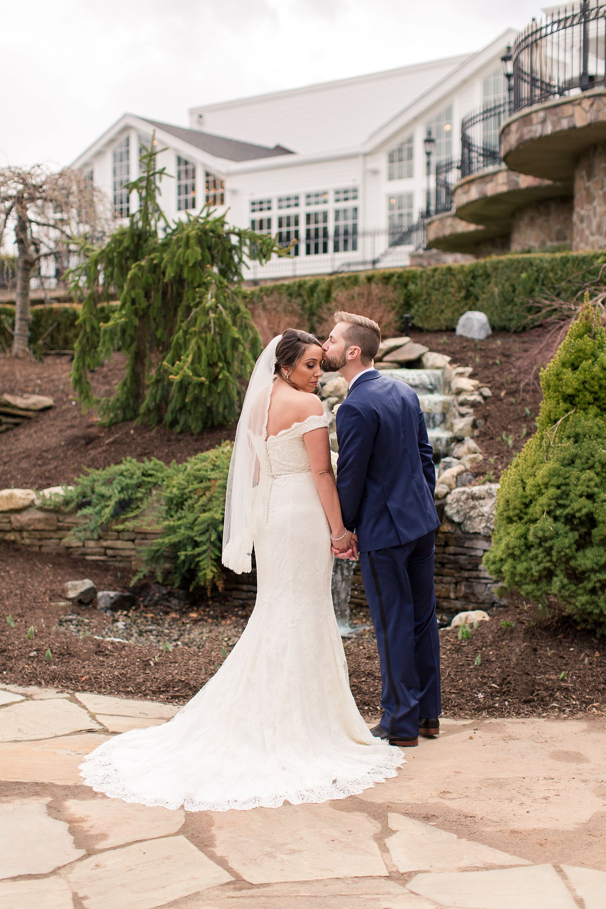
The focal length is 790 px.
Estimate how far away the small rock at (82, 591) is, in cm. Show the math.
Edge pixels: (63, 590), (97, 591)
True size ≈ 29.5 cm
Size in the image = √((97 - 63)² + (591 - 590)²) = 34 px
Depth = focal length · true size / size in the image = 790 · 29.5 / 34 = 685.4 cm
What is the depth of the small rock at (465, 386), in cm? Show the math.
Edge pixels: (450, 386), (479, 382)
True size ≈ 38.5 cm
Size in the image = √((479 - 450)² + (386 - 382)²) = 29 px
Depth = focal length · true size / size in the image = 790 · 38.5 / 29 = 1048.8 cm
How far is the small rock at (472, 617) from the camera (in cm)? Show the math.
Edge pixels: (452, 620), (489, 619)
True size ≈ 30.0 cm
Size in the image = √((489 - 452)² + (620 - 619)²) = 37 px
Depth = focal length · true size / size in the image = 790 · 30.0 / 37 = 640.5 cm
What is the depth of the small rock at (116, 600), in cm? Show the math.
Edge pixels: (96, 601), (135, 601)
True size ≈ 35.2 cm
Size in the image = 135 - 96 = 39 px
Depth = focal length · true size / size in the image = 790 · 35.2 / 39 = 713.0 cm
